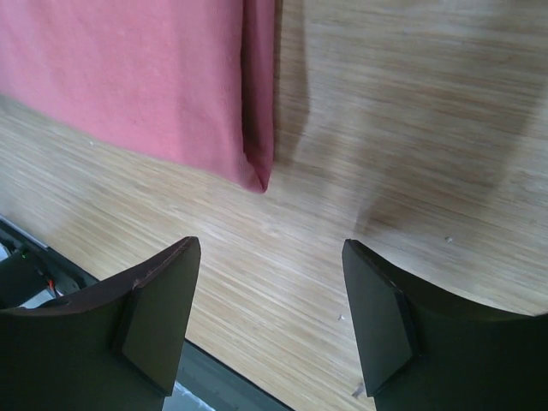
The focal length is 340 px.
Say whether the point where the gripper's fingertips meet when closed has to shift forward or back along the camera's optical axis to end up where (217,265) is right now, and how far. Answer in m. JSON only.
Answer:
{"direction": "forward", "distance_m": 0.084}

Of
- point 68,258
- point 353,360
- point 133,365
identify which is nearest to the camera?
point 133,365

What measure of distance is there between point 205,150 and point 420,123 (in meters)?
0.090

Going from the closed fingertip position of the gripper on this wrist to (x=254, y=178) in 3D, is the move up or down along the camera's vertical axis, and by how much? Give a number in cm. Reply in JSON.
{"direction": "up", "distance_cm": 3.0}

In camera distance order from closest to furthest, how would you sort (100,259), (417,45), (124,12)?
(417,45), (124,12), (100,259)

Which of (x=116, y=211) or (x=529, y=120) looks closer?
(x=529, y=120)

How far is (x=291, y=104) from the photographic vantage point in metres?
0.139

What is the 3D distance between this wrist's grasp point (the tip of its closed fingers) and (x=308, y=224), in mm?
28

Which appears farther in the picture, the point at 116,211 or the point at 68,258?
the point at 68,258

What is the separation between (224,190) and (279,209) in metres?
0.036

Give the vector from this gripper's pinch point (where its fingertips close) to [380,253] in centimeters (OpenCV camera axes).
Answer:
(5.1, 0.4, 0.4)

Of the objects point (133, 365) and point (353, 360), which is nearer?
point (133, 365)

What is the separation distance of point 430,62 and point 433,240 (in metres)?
0.068

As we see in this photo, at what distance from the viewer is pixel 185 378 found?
383 mm

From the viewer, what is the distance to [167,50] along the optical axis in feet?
0.436

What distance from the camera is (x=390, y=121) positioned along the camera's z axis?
0.121 meters

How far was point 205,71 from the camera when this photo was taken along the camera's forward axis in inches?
5.08

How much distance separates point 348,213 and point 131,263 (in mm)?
236

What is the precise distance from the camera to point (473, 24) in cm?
9.5

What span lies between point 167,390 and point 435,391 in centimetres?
8.1

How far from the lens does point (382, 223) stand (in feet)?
0.474

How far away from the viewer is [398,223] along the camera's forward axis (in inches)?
5.52

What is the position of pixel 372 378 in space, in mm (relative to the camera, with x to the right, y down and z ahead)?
(30, 55, 105)

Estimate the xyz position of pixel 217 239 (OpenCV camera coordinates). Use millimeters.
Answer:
(-38, 22, 217)

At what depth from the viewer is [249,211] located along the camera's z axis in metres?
0.186

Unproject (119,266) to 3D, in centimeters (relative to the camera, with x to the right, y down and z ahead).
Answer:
(-15.5, 6.1, 33.1)
